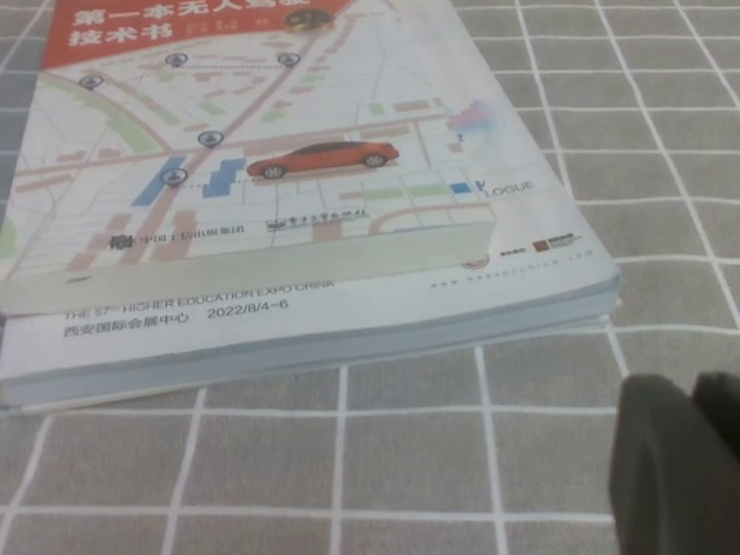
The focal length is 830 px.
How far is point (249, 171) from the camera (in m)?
0.321
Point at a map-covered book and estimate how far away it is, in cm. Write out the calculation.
Pixel: (251, 129)
Edges: (20, 154), (478, 102)
Apparent size = sqrt((478 - 20)**2 + (154 - 102)**2) = 461 px
Actual size ~ 19.8 cm
Distance from the camera = focal length * actual size / apparent size = 830 * 19.8 / 461 = 35.6 cm
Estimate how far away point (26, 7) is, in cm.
51.1
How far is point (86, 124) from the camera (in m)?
0.346
